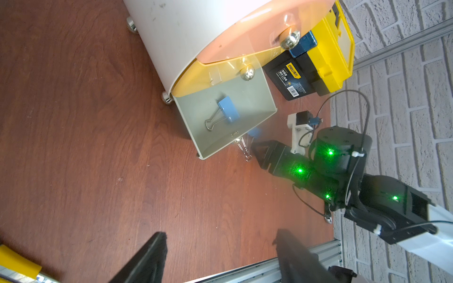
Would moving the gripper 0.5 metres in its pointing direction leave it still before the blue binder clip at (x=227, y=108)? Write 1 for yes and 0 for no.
0
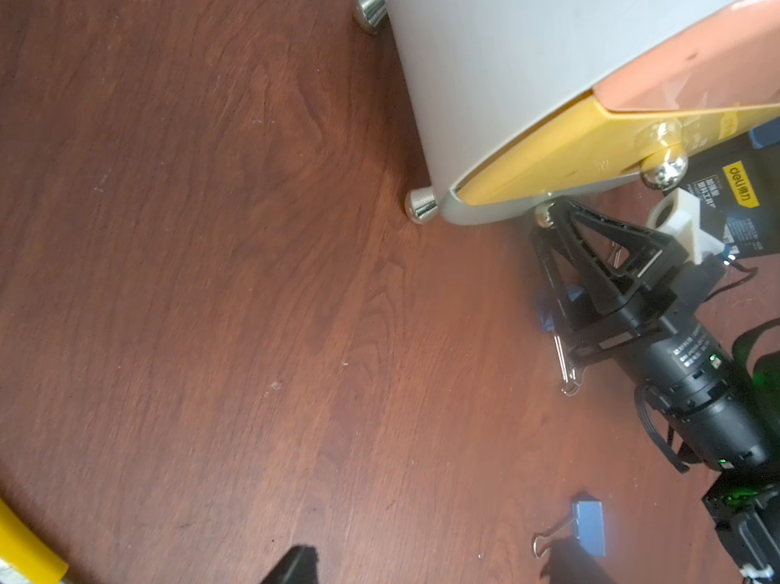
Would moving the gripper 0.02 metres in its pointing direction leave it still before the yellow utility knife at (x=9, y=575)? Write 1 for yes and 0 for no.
1
